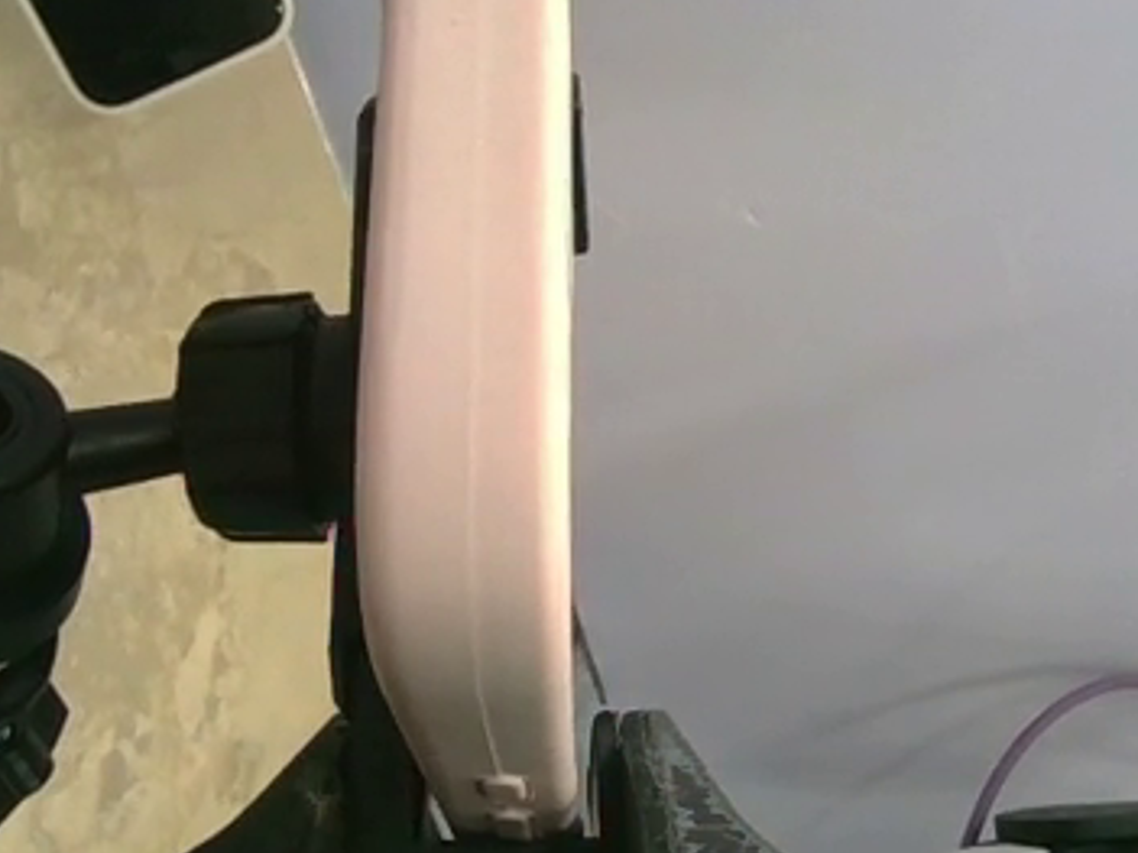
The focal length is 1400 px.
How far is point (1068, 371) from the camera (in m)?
0.642
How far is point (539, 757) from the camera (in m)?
0.098
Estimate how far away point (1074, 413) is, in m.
0.650
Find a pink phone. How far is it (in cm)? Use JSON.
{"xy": [468, 601], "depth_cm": 7.9}
